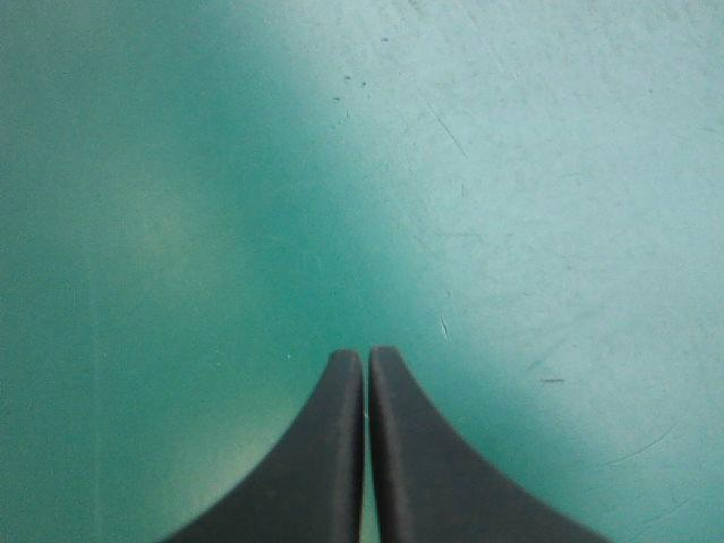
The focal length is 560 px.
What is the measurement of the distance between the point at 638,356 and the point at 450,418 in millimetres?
84

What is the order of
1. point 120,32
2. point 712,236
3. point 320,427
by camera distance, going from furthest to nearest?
point 120,32 > point 712,236 > point 320,427

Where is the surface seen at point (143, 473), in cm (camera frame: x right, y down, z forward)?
(-10.7, 9.8, 28.0)

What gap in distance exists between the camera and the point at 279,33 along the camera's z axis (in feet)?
1.030

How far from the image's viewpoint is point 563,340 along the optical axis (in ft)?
0.819

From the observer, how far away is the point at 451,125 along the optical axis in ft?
0.921

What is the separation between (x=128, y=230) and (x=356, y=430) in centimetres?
25.8

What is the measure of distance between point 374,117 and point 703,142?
6.04 inches

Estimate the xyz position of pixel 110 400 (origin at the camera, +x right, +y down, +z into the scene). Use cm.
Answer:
(-12.9, 6.6, 29.2)

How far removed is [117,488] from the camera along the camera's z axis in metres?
0.282

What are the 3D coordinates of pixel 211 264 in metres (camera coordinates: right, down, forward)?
(-0.079, -0.004, 0.295)

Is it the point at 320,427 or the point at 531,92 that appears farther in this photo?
the point at 531,92

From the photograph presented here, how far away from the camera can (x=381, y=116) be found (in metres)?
0.290

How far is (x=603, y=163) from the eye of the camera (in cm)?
26.1

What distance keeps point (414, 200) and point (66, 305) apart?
0.198m

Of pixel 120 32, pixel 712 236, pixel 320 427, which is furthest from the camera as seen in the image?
pixel 120 32

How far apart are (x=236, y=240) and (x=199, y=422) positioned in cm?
9.2

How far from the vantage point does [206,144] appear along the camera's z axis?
0.311m

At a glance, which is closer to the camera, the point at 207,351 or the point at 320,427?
the point at 320,427

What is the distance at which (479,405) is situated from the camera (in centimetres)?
25.2

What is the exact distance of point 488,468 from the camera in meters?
0.075

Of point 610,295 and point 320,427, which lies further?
point 610,295

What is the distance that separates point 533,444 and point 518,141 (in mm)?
140
